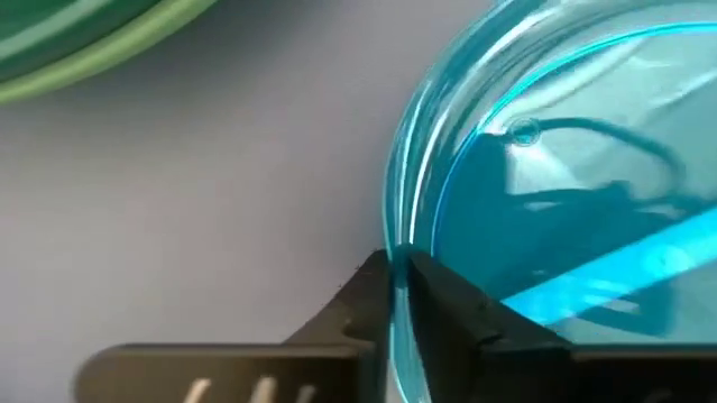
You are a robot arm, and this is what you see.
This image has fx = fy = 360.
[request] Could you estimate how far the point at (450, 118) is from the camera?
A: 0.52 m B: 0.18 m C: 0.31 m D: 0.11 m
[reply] D
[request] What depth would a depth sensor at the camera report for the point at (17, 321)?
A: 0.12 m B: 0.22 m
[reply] A
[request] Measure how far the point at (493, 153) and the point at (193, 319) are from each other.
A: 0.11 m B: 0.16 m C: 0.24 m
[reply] A
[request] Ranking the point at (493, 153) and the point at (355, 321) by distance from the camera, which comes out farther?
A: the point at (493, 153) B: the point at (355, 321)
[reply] A
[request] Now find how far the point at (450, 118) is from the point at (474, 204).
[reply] 0.03 m
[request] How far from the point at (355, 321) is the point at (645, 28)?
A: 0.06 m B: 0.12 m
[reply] B
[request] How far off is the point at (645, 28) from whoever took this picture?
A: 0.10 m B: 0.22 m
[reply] A
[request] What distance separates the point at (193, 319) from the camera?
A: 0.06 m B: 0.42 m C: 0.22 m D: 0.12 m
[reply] D
